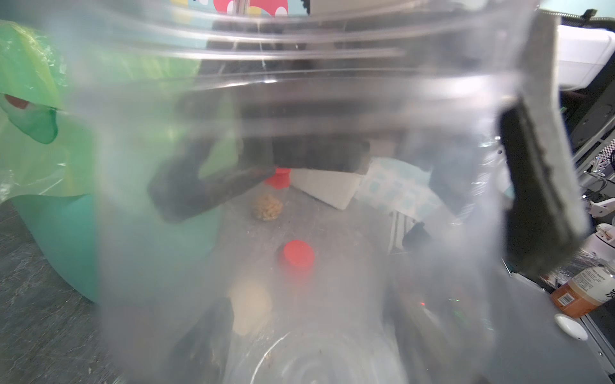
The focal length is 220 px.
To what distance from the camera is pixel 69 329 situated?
0.820ft

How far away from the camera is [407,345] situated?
0.213 ft

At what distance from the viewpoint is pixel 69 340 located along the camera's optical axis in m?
0.24

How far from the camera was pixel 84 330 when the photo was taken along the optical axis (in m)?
0.25

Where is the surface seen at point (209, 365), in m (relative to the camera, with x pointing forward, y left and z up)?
(0.065, 0.031, -0.051)

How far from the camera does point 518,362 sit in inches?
15.84

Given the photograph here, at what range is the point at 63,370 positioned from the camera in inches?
8.84

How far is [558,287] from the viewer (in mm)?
600

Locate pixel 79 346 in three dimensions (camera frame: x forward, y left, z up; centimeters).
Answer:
(24.2, 26.0, -16.9)

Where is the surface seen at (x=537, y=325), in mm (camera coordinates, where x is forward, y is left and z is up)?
(494, -523, -302)

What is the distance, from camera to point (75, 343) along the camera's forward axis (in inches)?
9.54

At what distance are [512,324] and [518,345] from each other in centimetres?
5.2

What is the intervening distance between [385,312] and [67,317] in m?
0.38

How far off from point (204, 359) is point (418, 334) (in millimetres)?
85

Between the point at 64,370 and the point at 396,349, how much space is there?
35.0 cm

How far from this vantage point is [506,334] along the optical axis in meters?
0.45
